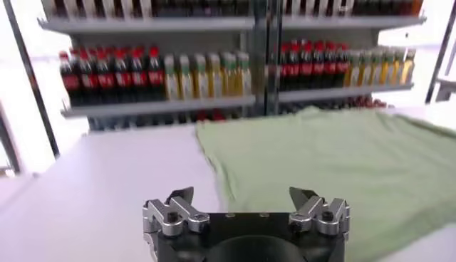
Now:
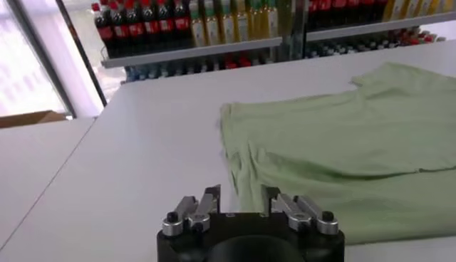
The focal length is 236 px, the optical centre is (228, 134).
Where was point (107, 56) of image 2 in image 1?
[69, 105]
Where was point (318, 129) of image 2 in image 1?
[316, 190]
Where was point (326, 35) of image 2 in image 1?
[296, 96]
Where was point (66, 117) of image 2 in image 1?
[5, 172]
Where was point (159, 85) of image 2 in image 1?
[127, 136]
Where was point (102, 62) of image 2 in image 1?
[63, 111]
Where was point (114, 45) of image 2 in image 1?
[79, 94]
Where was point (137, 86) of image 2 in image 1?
[101, 136]
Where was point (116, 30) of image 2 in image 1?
[83, 80]
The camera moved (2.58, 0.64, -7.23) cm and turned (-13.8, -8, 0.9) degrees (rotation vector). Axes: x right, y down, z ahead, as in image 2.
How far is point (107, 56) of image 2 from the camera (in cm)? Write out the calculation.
Same point in image 1: (69, 105)
Lens distortion: small
With the camera's turn undone = (69, 105) rotated by (13.8, 8, -0.9) degrees = (105, 51)
Disparity in y = 51 - 56 = -5 px, too small to triangulate
Estimated depth ≈ 114.6 cm
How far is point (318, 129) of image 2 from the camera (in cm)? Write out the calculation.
Same point in image 1: (316, 190)
Lens distortion: small
With the camera's turn undone = (316, 190) rotated by (13.8, 8, -0.9) degrees = (353, 132)
Disparity in x = 353 - 318 = 35 px
Pixels from centre = 353 - 228 = 125 px
Depth = (focal length × move right - pixels from centre × move ahead) / disparity = (236 × 2.58 - 125 × (-7.23)) / 35 = (608.88 - (-903.75)) / 35 = 1512.63 / 35 = 43.2 cm
